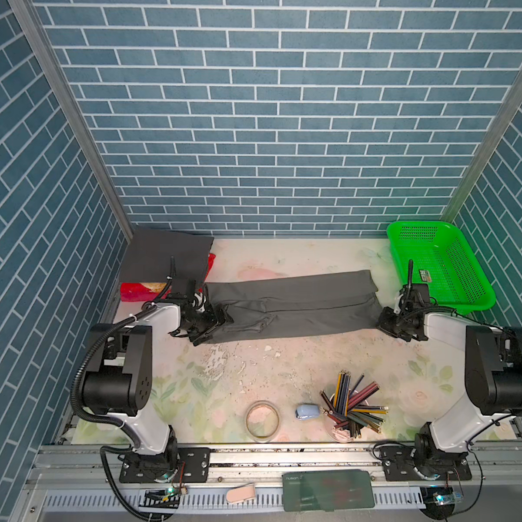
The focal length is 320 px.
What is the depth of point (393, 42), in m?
0.774
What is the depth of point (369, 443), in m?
0.797
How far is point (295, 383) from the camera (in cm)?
88.0
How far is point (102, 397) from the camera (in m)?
0.474
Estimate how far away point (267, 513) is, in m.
0.697
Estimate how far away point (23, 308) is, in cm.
72.4
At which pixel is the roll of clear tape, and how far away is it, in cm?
(262, 418), 82.5 cm
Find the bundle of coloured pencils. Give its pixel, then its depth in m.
(348, 409), 0.758 m
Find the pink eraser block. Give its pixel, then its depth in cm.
(248, 491), 70.4 cm
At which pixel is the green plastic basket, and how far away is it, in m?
(442, 261), 1.164 m
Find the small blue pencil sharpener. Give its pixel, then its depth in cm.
(302, 412), 79.6 cm
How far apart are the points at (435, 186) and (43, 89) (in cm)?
118.3
